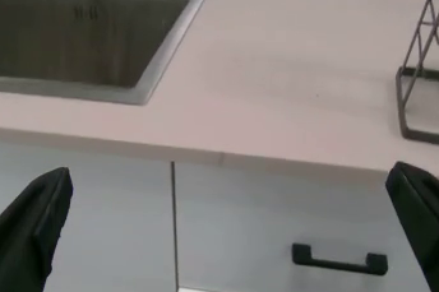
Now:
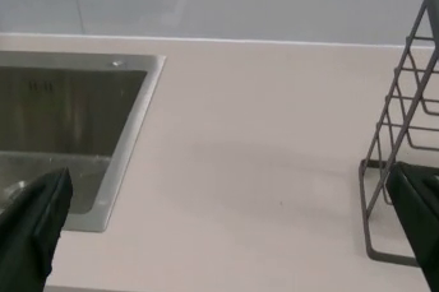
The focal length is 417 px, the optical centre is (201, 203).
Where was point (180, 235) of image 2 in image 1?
[218, 110]
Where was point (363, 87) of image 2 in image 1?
[402, 20]
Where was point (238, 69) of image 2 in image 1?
[277, 2]
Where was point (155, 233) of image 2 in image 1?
[193, 108]
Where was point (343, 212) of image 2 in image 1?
[379, 105]
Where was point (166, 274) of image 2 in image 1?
[204, 135]
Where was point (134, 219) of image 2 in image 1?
[174, 97]
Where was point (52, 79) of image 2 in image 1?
[98, 6]
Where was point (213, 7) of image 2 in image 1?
out of view
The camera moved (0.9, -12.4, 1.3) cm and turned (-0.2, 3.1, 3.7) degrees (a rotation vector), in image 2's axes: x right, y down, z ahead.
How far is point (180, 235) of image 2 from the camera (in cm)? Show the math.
Match in image 1: (218, 110)
Lens distortion: small
Without the rotation = (218, 110) rotated by (0.2, -3.1, -3.7) degrees = (189, 108)
Disparity in y = 108 - 235 = -127 px
Pixels from centre = 108 - 203 = -95 px
Depth = (focal length * move down - pixels from centre * move ahead) / disparity = (417 * (-12.4) - (-95) * 1.3) / (-127) = (-5170.8 - (-123.5)) / (-127) = -5047.3 / (-127) = 39.7 cm
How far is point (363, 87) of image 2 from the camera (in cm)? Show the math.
Match in image 1: (402, 20)
Lens distortion: small
Without the rotation = (402, 20) rotated by (0.2, -3.1, -3.7) degrees = (363, 11)
Disparity in y = 11 - 87 = -76 px
Pixels from centre = 11 - 203 = -192 px
Depth = (focal length * move down - pixels from centre * move ahead) / disparity = (417 * (-12.4) - (-192) * 1.3) / (-76) = (-5170.8 - (-249.6)) / (-76) = -4921.2 / (-76) = 64.8 cm
